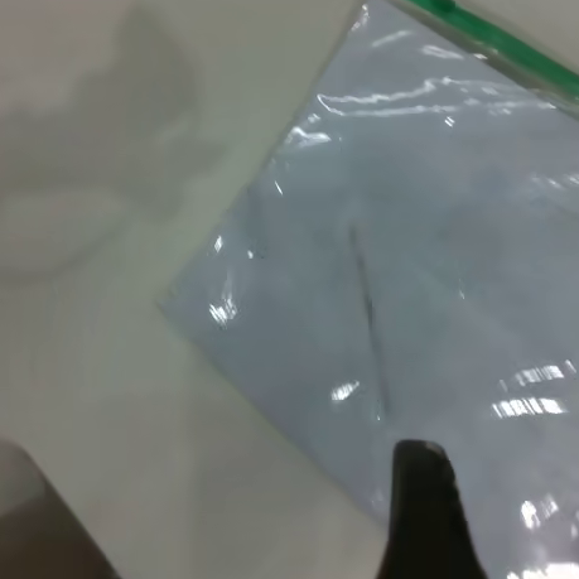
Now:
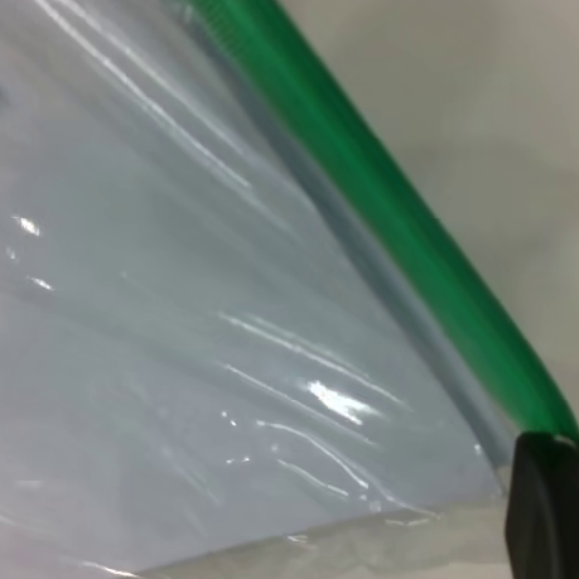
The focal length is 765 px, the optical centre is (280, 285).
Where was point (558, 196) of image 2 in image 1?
out of view
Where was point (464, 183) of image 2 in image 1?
out of view
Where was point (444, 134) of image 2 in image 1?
out of view
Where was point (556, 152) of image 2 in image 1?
out of view
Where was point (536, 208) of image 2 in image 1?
out of view
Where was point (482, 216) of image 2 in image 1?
out of view
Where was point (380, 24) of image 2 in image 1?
out of view
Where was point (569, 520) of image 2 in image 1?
on the gripper
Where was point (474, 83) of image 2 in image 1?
out of view
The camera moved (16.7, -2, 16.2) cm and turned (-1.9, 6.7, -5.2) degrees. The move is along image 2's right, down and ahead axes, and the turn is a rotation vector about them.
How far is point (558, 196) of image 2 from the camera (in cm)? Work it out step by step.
In image 1: out of view, so can't triangulate
Depth by eye ≈ 18.1 cm
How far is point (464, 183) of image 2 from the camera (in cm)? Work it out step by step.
In image 1: out of view, so can't triangulate
Depth by eye ≈ 18.9 cm
